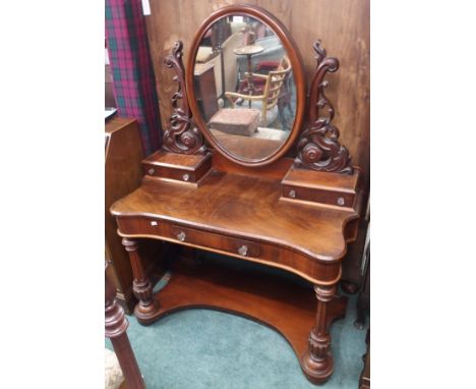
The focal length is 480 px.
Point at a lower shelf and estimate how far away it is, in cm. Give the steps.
Location: (245, 297)
Endpoints: (168, 283), (343, 316)
Size in pixels = sqrt((343 - 168)^2 + (316 - 283)^2) = 178 px
Actual size: about 98.6 cm
Distance = focal length * actual size / size in pixels = 480 * 98.6 / 178 = 265.9 cm
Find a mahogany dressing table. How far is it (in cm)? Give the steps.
Location: (251, 207)
Endpoints: (227, 8), (312, 381)
Size in pixels = sqrt((312 - 227)^2 + (381 - 8)^2) = 383 px
Actual size: about 177.6 cm
Distance = focal length * actual size / size in pixels = 480 * 177.6 / 383 = 222.6 cm
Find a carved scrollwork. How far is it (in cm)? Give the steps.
Location: (320, 125)
Endpoints: (319, 41), (323, 170)
Size in pixels = sqrt((323 - 319)^2 + (170 - 41)^2) = 129 px
Actual size: about 58.1 cm
Distance = focal length * actual size / size in pixels = 480 * 58.1 / 129 = 216.2 cm
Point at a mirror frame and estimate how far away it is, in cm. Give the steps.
Location: (296, 77)
Endpoints: (241, 4), (259, 165)
Size in pixels = sqrt((259 - 241)^2 + (165 - 4)^2) = 162 px
Actual size: about 68.9 cm
Distance = focal length * actual size / size in pixels = 480 * 68.9 / 162 = 204.1 cm
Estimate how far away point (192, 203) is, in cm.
227.1
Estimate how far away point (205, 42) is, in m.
2.21
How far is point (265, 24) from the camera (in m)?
2.05
